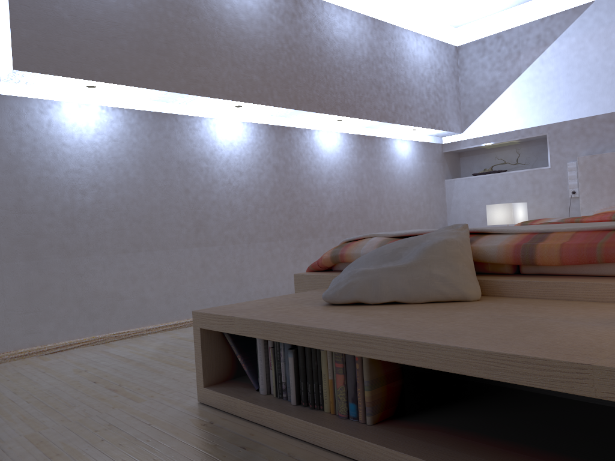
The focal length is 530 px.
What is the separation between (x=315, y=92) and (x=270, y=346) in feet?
8.36

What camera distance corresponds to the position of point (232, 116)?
3554 millimetres

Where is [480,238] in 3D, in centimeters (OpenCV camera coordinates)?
(61, 3, 188)

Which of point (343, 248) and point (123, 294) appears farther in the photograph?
point (123, 294)

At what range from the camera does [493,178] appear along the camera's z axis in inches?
192

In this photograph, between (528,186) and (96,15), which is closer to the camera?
(96,15)

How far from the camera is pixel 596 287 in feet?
4.75

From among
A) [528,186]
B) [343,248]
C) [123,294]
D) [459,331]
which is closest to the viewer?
[459,331]

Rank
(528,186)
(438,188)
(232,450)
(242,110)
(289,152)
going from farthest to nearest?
(438,188) → (528,186) → (289,152) → (242,110) → (232,450)

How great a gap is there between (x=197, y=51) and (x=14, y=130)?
1.09 m

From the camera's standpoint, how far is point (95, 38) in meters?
2.73

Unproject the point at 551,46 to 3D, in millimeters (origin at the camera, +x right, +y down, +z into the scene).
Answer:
(2037, -1536, 4445)

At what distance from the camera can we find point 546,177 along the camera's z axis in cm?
452

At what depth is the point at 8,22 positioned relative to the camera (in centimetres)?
248

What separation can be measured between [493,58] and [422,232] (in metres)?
3.34

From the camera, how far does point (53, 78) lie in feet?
8.61

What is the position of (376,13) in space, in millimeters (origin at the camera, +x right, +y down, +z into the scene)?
(552, -1744, 4277)

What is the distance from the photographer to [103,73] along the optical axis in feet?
9.01

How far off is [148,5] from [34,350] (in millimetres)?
1922

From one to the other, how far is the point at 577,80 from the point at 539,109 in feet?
1.18

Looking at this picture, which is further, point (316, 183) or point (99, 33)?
point (316, 183)

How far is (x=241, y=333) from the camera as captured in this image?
61.8 inches

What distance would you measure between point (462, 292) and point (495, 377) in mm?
626
